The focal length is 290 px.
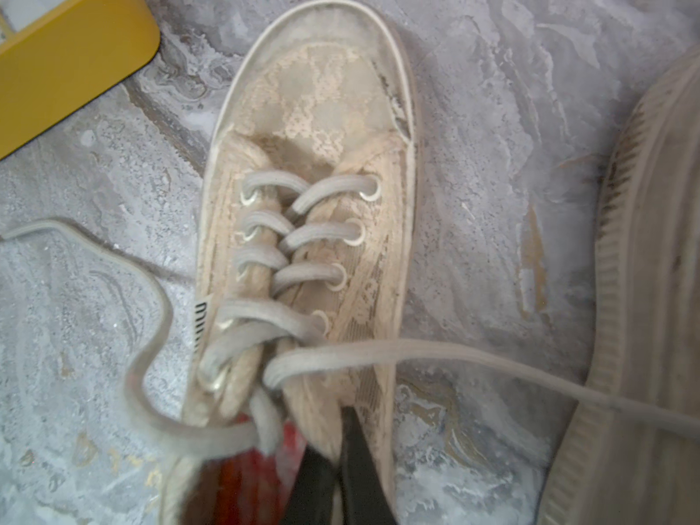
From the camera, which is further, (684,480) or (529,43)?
(529,43)

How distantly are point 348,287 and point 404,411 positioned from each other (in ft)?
0.242

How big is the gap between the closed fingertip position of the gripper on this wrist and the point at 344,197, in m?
0.073

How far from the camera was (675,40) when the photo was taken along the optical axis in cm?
15.3

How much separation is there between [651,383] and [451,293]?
7.1 centimetres

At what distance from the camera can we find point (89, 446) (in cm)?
14.9

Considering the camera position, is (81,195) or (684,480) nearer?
(684,480)

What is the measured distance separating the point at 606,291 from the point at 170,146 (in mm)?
233

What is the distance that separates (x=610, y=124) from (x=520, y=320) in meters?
0.102

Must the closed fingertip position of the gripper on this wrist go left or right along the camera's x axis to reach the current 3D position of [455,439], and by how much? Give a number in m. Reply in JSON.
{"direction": "right", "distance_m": 0.051}

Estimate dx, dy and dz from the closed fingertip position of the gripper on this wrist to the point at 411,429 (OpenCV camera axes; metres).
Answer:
(0.032, 0.023, 0.043)

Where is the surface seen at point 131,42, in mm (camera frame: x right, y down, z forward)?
(-127, -119, 163)

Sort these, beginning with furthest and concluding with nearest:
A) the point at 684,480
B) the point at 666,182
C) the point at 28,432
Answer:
the point at 28,432
the point at 666,182
the point at 684,480

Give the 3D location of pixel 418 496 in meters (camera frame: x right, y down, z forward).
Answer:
(0.030, 0.098, 0.135)

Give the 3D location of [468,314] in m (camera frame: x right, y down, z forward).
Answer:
(0.056, 0.023, 0.144)

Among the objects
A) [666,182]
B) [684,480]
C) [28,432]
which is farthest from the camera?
[28,432]

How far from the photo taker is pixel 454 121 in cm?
15.7

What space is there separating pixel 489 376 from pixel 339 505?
0.099 m

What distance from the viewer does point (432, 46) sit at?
164 millimetres

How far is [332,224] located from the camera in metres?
0.101

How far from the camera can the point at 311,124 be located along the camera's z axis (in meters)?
0.123

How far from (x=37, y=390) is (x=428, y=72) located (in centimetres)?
27.0

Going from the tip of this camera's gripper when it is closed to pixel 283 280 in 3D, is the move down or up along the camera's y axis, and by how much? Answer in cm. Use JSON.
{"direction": "up", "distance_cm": 4.4}

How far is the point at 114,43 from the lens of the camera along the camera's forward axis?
15.9cm

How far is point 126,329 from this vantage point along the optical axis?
0.511 ft

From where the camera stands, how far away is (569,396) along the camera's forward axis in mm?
135

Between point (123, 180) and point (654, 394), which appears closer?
point (654, 394)
